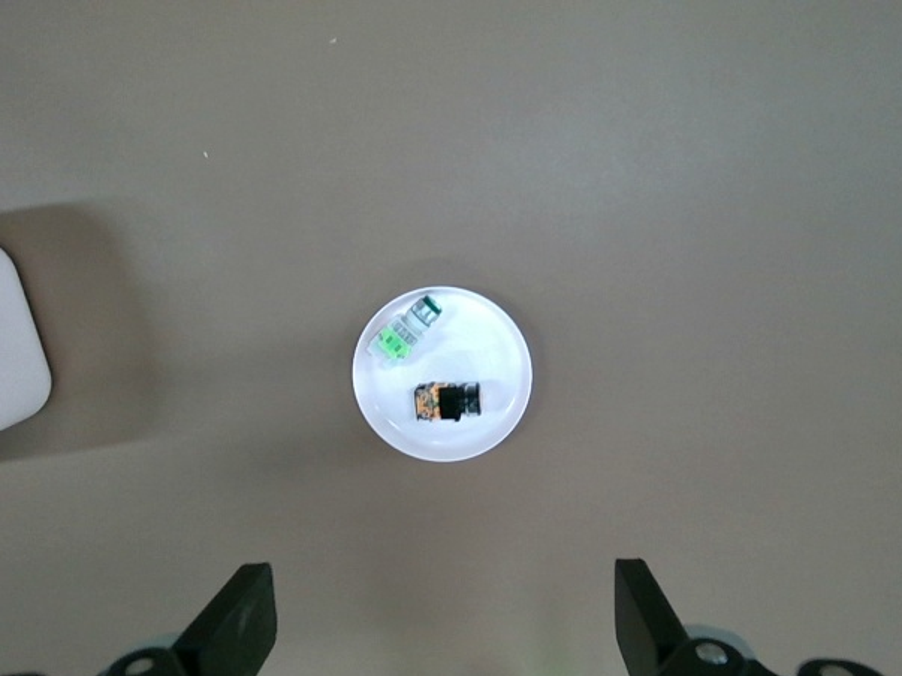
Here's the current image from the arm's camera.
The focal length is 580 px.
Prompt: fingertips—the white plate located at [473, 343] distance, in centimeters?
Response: 44.5 centimeters

